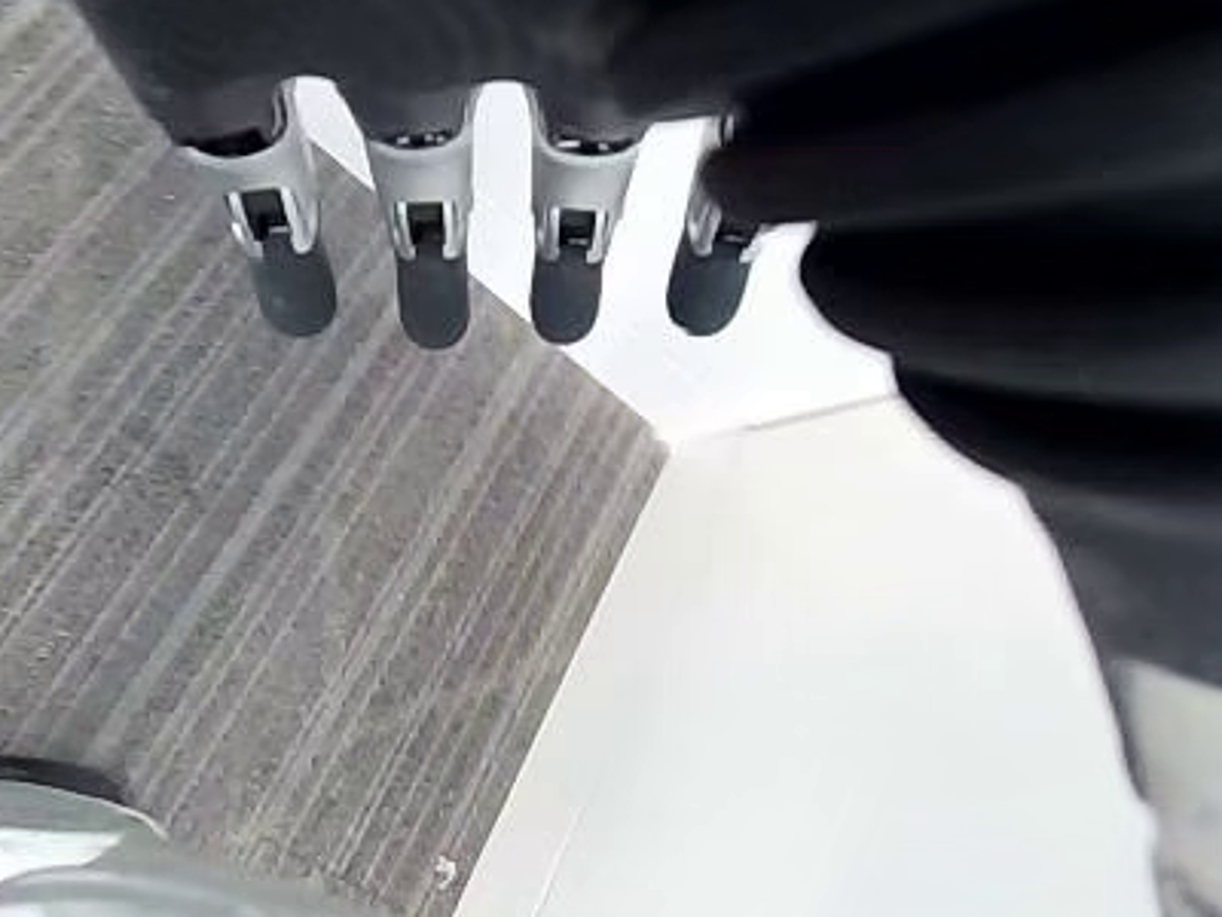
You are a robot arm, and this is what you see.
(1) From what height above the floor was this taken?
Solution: 66.0 cm
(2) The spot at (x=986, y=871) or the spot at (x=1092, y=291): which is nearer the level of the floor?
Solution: the spot at (x=986, y=871)
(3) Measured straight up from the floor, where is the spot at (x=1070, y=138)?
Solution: 62.5 cm
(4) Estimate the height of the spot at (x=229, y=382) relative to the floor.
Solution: 0.0 cm
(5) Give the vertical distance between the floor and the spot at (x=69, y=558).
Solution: 0.0 cm
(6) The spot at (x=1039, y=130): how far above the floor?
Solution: 62.4 cm
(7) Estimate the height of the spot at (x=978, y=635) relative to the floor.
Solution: 33.3 cm
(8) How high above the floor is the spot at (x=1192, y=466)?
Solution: 61.9 cm
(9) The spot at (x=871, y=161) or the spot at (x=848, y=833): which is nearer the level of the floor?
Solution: the spot at (x=848, y=833)
